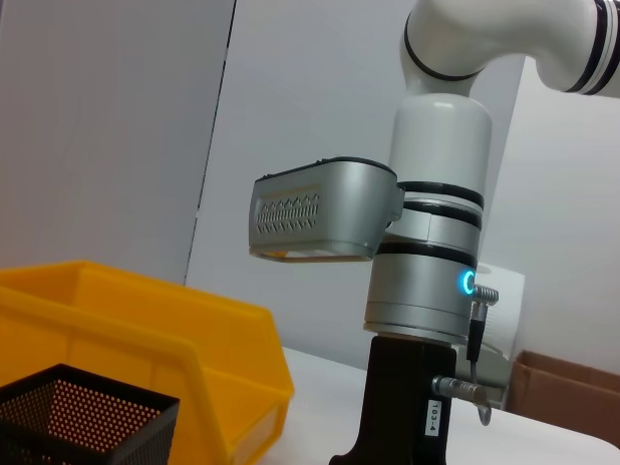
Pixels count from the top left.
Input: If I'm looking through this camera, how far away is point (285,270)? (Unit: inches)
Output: approx. 34.0 inches
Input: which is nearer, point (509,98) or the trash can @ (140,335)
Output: the trash can @ (140,335)
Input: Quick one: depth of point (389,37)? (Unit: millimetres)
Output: approx. 811 millimetres
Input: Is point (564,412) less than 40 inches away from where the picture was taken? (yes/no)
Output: no
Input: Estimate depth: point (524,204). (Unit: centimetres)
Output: approx. 267.2 centimetres
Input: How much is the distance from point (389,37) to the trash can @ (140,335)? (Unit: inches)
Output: approx. 22.7 inches
